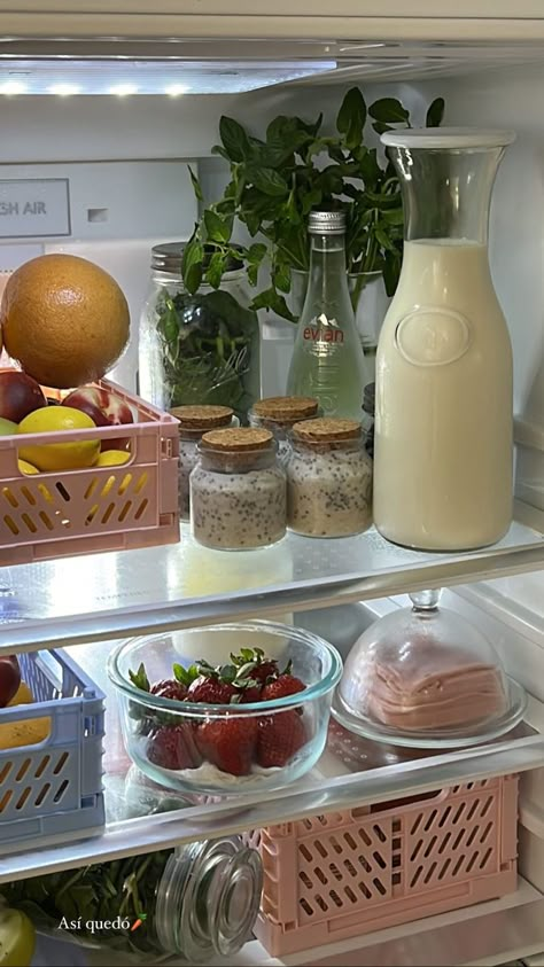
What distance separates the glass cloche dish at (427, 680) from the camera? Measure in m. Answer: 1.41
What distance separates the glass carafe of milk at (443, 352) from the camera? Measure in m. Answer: 1.28
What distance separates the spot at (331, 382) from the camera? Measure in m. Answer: 1.44
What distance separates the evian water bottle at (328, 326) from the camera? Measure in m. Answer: 1.44
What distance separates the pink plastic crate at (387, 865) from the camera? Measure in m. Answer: 1.44
